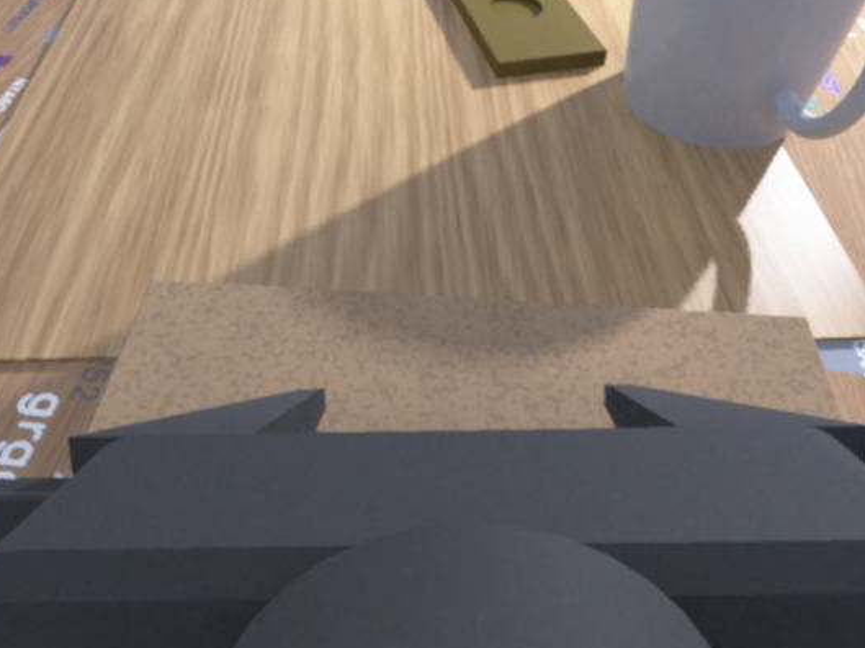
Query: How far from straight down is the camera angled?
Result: 39°.
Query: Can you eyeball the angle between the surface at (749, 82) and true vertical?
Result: 5°.
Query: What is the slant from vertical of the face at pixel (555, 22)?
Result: 90°.
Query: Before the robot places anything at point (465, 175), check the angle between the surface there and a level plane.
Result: 0°.
